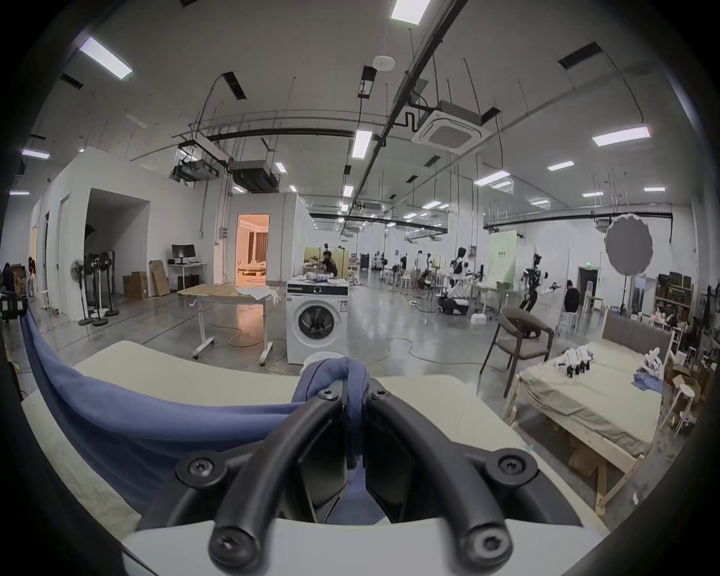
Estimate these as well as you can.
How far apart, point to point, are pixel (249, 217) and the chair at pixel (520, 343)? approx. 289.5 in
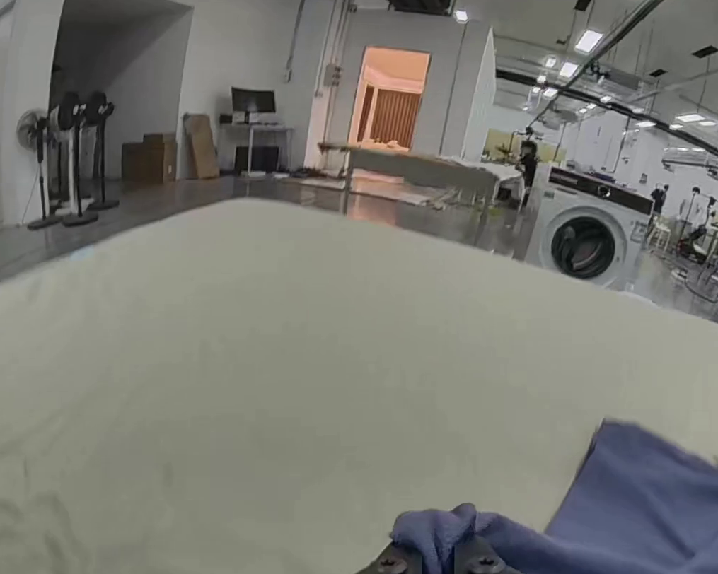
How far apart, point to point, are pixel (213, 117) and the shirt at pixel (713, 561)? approx. 240.3 in
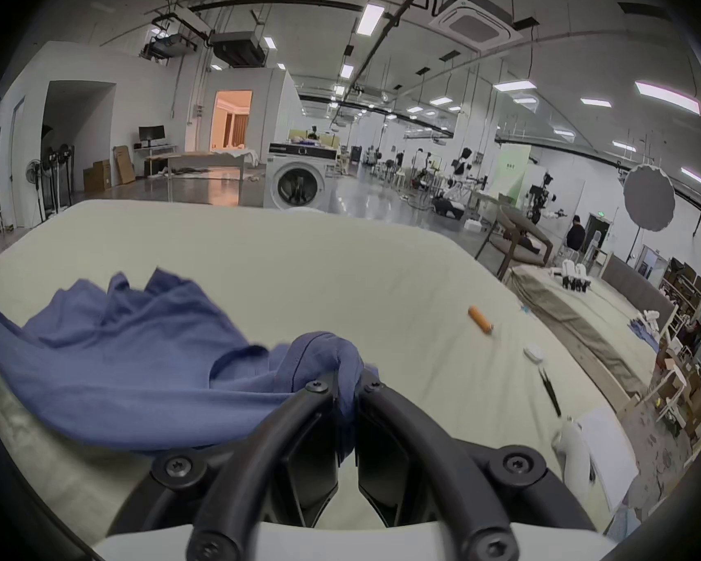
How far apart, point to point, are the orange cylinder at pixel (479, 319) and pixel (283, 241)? approx. 20.6 in
